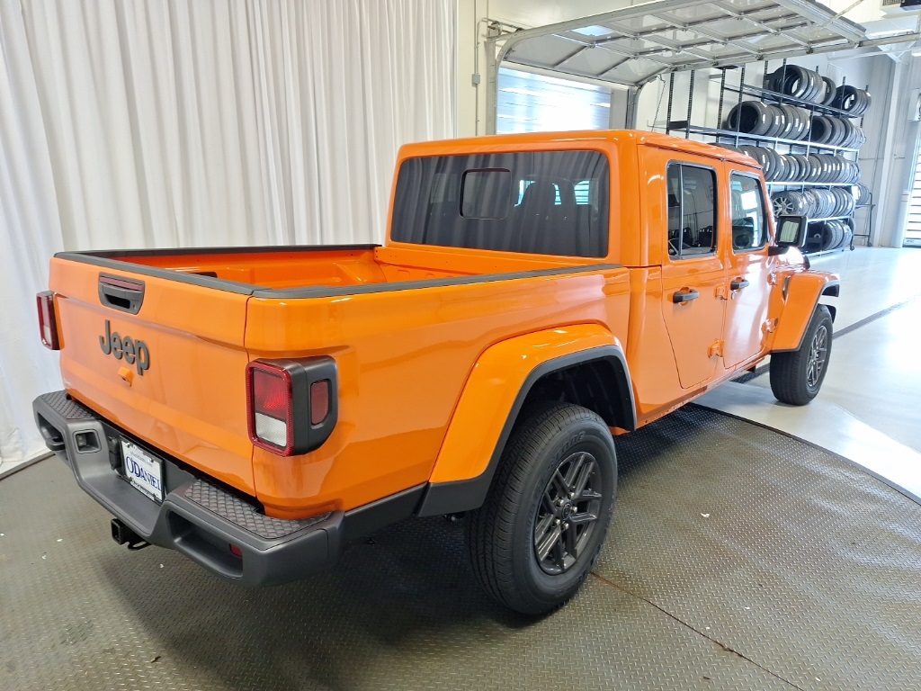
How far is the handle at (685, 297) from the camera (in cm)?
310.7
